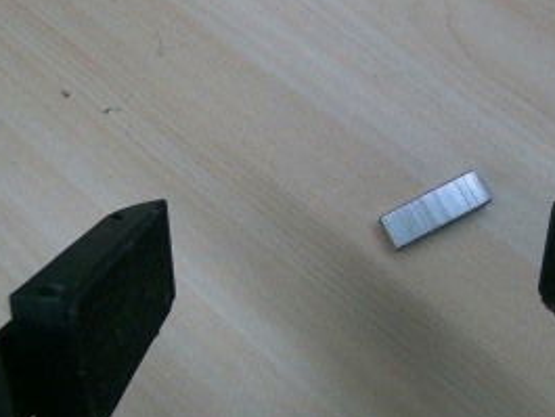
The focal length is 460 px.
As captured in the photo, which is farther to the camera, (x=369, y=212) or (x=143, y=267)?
(x=369, y=212)

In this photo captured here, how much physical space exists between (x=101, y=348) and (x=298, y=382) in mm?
94

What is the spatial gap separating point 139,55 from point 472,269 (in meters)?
0.151

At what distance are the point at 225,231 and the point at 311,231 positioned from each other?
0.101ft

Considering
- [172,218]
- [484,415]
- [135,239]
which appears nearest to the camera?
[135,239]

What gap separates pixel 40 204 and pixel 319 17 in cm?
12.9

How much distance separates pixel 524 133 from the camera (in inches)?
6.09

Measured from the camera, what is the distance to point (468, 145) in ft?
0.516

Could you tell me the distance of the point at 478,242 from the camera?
150mm

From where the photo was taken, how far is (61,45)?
19.4cm

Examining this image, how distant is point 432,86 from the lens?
164 mm

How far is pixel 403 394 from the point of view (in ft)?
0.476

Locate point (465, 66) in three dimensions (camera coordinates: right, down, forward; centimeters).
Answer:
(7.1, -5.3, 16.3)

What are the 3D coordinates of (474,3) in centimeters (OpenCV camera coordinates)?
(7.6, -8.0, 16.7)

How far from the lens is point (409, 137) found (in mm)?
161

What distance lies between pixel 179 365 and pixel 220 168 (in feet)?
0.231

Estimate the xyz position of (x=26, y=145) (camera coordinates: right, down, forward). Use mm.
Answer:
(-98, -25, 187)

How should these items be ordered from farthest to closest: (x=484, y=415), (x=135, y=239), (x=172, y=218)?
(x=172, y=218), (x=484, y=415), (x=135, y=239)

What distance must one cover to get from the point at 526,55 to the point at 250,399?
0.516 feet

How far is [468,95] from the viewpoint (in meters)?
0.161

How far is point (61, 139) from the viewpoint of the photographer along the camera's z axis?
185 millimetres

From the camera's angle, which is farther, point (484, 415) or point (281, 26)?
point (281, 26)

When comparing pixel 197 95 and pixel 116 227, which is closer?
pixel 116 227
